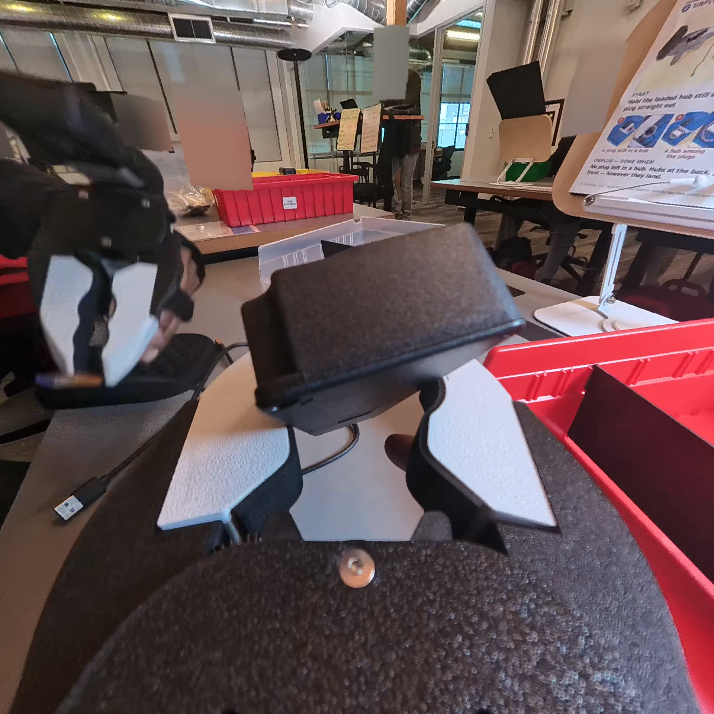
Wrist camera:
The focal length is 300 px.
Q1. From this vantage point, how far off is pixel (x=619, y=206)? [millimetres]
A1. 342

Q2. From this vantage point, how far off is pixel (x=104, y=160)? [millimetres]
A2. 188

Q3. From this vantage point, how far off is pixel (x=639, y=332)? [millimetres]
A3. 227

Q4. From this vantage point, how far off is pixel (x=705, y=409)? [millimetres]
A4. 288

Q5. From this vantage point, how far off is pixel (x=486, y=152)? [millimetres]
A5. 4612

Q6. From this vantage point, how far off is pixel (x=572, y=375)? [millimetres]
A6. 233

